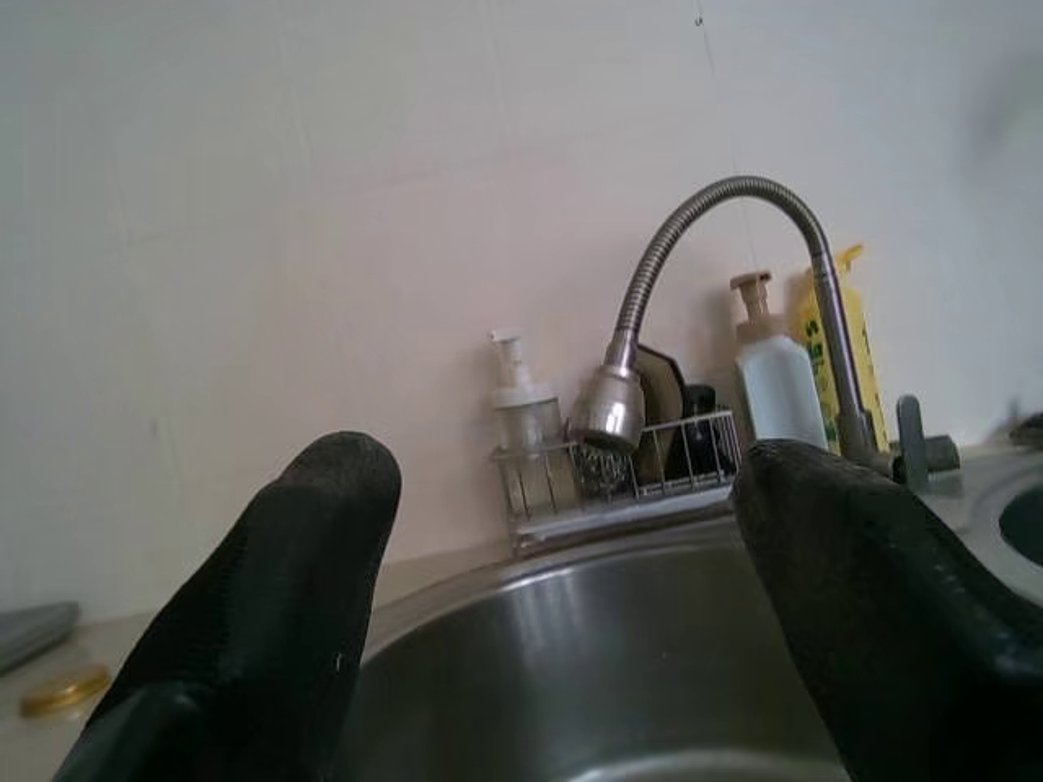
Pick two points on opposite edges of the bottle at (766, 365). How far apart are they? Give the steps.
Real size ≈ 5.4 cm
Edge pixels: (738, 372), (807, 356)
Size in pixels = √((807 − 738)² + (372 − 356)²) = 71 px
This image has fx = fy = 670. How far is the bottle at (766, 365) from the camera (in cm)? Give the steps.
Distance from the camera = focal length × real size ÷ size in pixels = 670 × 5.4 ÷ 71 = 51.0 cm
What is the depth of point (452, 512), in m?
0.614
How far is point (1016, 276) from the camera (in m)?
0.582
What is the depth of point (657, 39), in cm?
60.2
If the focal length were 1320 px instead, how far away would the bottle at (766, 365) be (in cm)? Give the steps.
Distance from the camera = focal length × real size ÷ size in pixels = 1320 × 5.4 ÷ 71 = 100.4 cm
